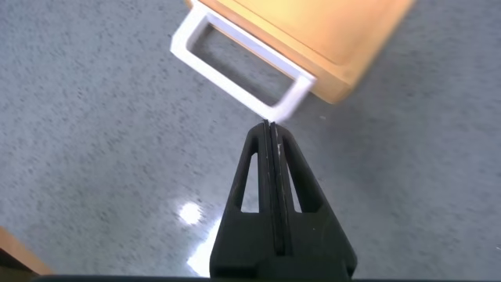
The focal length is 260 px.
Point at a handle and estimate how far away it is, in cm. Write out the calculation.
Location: (202, 16)
Edge pixels: (181, 25), (298, 103)
Span in the image = sqrt((298 - 181)**2 + (103 - 25)**2) = 141 px
Physical span ~ 14.7 cm
Distance from the camera = focal length * physical span / span in the image = 260 * 14.7 / 141 = 27.1 cm
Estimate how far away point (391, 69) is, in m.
0.279
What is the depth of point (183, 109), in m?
0.301
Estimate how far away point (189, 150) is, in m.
0.297
